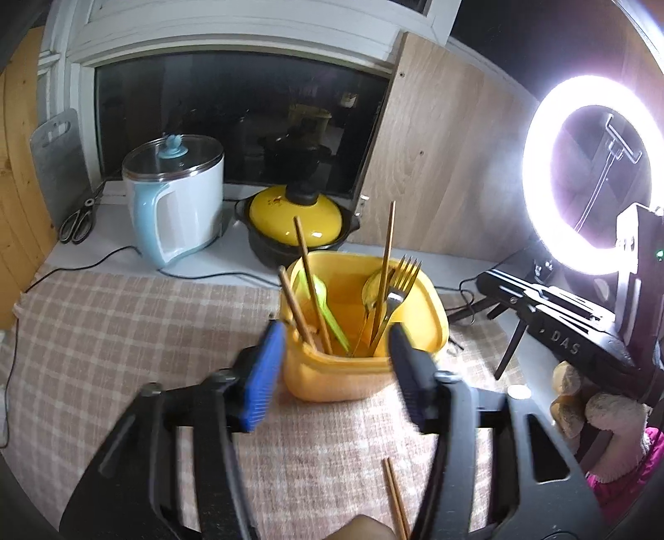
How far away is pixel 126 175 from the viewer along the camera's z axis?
0.249 meters

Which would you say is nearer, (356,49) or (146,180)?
(146,180)

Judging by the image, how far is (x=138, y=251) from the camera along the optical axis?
0.336 metres

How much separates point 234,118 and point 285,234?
0.279 metres

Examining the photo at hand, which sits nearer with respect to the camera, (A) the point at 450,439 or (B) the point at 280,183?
(A) the point at 450,439

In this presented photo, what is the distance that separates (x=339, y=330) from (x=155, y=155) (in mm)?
353

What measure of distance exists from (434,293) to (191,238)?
33.7 cm

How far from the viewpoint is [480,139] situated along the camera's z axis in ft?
1.294

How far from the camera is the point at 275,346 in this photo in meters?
0.100

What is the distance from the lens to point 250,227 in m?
0.345

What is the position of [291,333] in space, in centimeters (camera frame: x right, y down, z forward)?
(-2.9, 4.8, 17.1)

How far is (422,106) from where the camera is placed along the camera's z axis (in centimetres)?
34.9

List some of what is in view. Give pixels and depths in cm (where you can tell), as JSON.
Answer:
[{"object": "wooden-handled spoon", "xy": [385, 266], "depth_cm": 24.7}, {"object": "yellow-lidded pot", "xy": [299, 219]}, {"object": "yellow bin", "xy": [431, 299], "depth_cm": 23.3}, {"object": "green spoon", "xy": [334, 327], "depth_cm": 25.4}, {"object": "kettle", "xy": [179, 204], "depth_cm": 29.1}, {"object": "metal fork", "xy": [398, 286], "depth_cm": 25.8}]

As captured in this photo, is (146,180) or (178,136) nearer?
(146,180)

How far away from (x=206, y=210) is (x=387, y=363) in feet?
1.053

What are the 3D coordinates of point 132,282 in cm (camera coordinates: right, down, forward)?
(-29.9, 2.9, 29.4)

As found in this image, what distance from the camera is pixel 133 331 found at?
9.71 inches

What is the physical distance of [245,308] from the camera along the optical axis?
0.330 m
